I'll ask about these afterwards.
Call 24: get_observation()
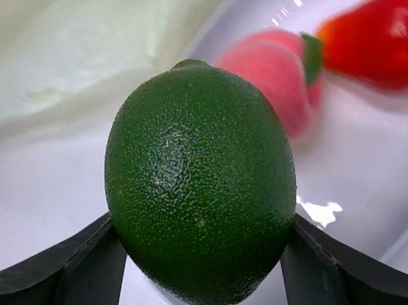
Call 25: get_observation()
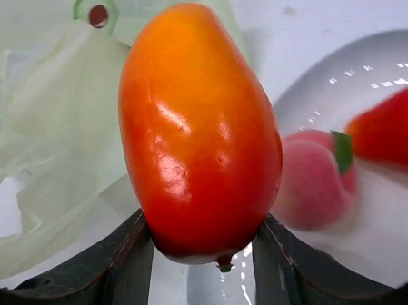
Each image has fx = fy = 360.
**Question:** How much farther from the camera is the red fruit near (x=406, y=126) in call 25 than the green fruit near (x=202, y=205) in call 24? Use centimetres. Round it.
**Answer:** 13

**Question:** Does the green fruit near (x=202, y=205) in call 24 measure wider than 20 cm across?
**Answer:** No

